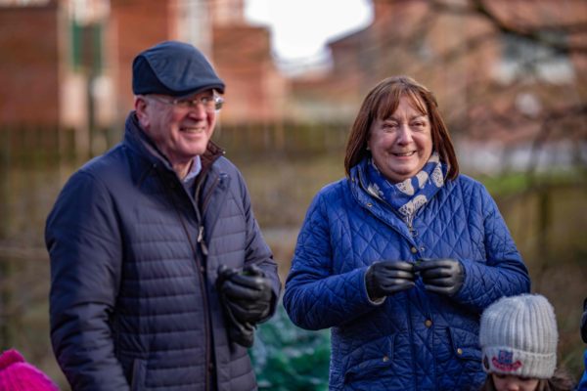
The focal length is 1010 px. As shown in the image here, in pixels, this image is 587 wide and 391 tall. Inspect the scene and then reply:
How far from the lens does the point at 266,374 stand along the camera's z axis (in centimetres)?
518

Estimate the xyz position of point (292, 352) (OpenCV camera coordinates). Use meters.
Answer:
(-0.01, 0.83, 5.30)

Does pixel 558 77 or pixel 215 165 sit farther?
pixel 558 77

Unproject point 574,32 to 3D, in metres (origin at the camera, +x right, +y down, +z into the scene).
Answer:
(2.77, -1.61, 9.91)

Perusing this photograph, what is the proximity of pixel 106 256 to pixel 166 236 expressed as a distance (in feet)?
0.68

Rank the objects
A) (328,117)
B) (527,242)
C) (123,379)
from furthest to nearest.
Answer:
(328,117), (527,242), (123,379)

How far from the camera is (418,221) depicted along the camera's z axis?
3.53 m

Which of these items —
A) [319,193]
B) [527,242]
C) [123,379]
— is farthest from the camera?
[527,242]

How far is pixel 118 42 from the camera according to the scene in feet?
62.3

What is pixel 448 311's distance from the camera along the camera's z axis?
3465mm

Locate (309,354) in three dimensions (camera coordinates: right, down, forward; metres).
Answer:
(0.09, 0.84, 5.30)

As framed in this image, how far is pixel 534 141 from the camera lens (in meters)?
10.2

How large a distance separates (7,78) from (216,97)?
12.9m

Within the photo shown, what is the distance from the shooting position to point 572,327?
6.89m

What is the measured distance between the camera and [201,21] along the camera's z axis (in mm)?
19266

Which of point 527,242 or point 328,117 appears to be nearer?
point 527,242

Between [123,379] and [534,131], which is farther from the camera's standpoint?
[534,131]

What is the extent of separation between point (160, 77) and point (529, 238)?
9398mm

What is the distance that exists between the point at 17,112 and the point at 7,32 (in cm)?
182

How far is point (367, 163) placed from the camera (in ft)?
12.1

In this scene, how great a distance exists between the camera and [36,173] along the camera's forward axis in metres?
11.6

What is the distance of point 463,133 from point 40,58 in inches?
295

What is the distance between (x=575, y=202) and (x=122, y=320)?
1022cm
